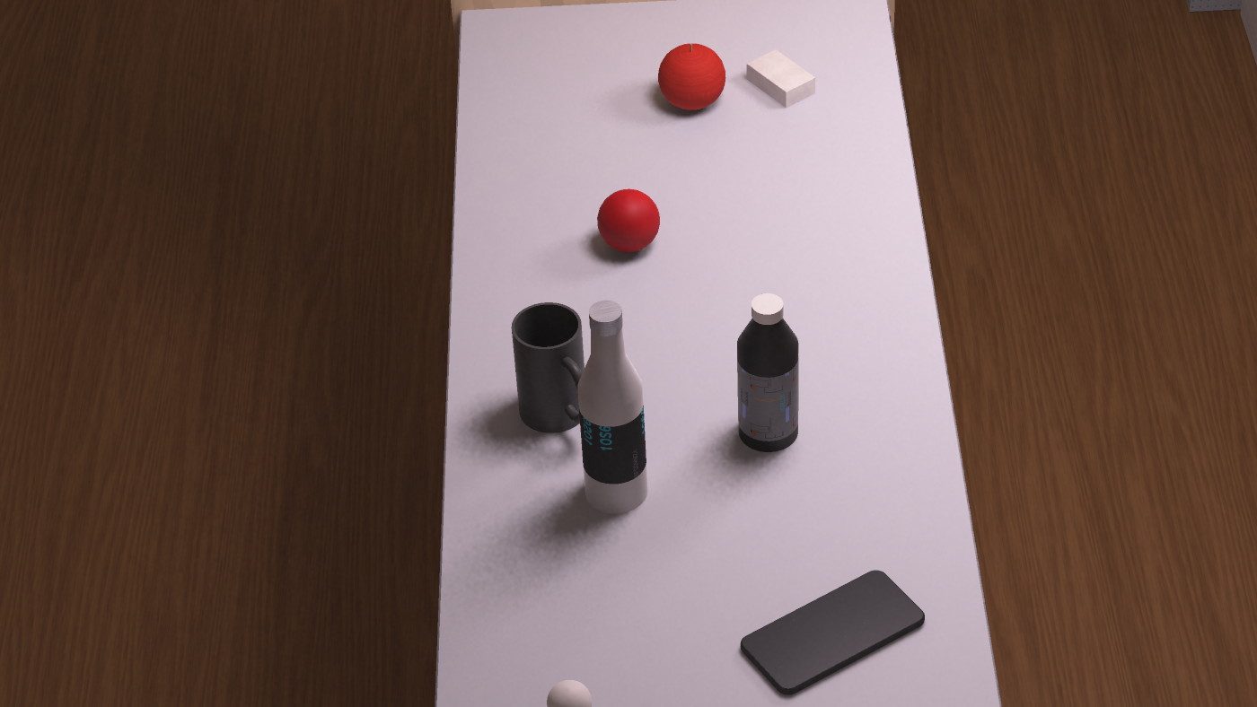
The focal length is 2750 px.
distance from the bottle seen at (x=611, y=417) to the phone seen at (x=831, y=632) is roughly one foot
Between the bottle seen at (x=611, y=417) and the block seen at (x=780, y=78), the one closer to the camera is the bottle.
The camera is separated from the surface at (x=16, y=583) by twelve feet.
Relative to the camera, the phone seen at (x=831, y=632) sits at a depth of eight feet.
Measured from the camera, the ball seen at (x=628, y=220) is nine feet away.
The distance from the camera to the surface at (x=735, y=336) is nine feet.
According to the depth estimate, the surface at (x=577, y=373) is nine feet from the camera.
